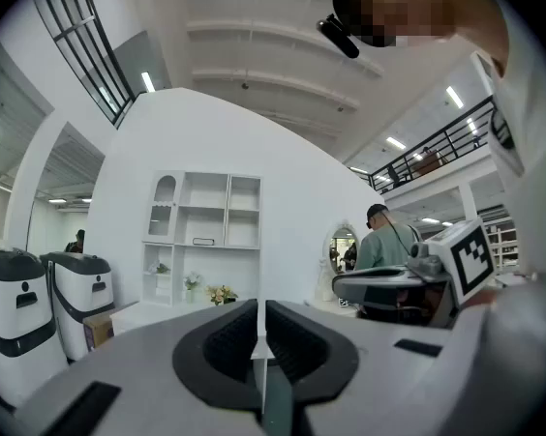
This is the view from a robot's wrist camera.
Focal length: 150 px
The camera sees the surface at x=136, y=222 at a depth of 46 inches.
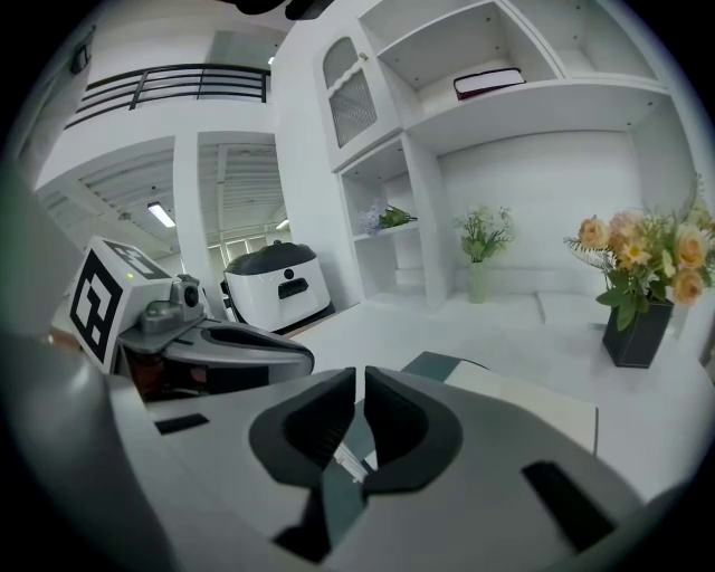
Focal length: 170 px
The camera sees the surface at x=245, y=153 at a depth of 65 inches.
